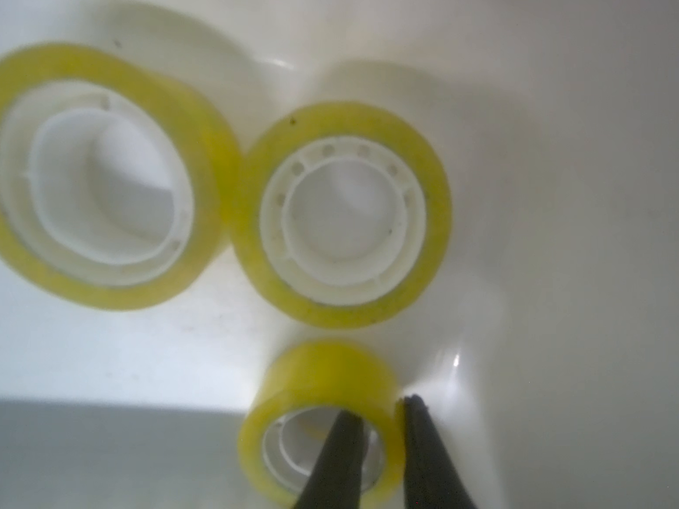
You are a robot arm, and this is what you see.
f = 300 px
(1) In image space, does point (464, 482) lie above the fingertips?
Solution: No.
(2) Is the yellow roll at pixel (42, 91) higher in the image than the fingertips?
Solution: Yes.
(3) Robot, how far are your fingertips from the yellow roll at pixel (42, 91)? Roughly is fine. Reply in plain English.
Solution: 0.11 m, roughly.
